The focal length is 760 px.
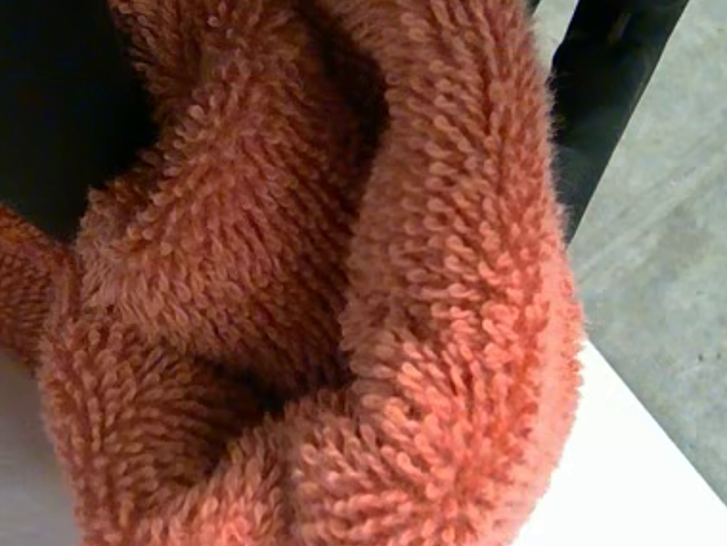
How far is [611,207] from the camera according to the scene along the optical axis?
63.3cm

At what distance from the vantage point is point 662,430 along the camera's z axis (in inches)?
23.60

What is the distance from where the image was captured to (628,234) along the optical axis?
625mm

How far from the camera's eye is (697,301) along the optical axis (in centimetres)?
59.7

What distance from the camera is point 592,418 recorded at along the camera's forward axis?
0.423 meters

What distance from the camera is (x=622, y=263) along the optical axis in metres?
0.625
